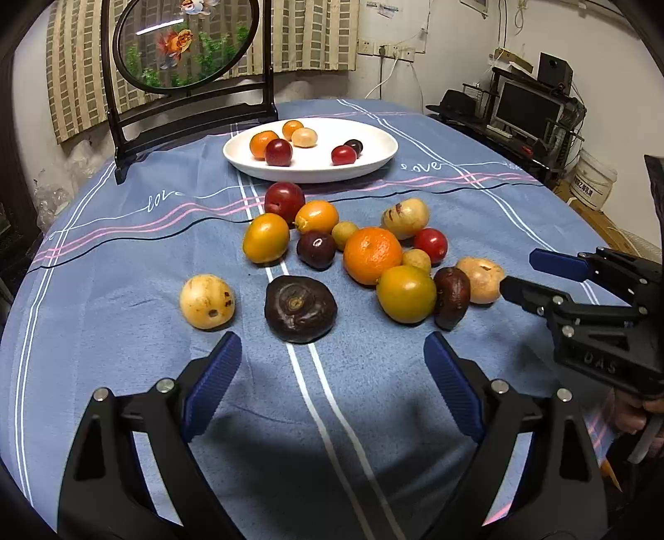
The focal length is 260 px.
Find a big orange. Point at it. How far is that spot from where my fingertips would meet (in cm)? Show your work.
Where the fingertips would meet: pixel (331, 330), depth ≈ 13.1 cm
Big orange: pixel (372, 256), depth ≈ 17.9 cm
Ahead = object depth - fingertip depth = 17.9 - 13.1 = 4.8 cm
Right of the fingertips ≈ 2.9 cm
Down from the fingertips ≈ -4.0 cm
Distance = sqrt(ahead^2 + right^2 + down^2) = sqrt(4.8^2 + 2.9^2 + (-4.0)^2) = 6.9 cm
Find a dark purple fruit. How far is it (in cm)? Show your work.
Pixel: (300, 308)
Edges: (264, 307), (337, 313)
Apparent size = sqrt((337 - 264)^2 + (313 - 307)^2) = 73 px
True size ≈ 4.6 cm
Distance from the camera = focal length * true size / apparent size = 260 * 4.6 / 73 = 16.4 cm
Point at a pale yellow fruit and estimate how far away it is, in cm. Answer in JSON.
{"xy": [207, 301], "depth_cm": 14.7}
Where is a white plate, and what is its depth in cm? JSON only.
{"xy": [373, 164], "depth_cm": 27.8}
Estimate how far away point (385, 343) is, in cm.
15.9
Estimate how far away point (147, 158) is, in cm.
39.4
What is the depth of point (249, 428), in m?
0.113
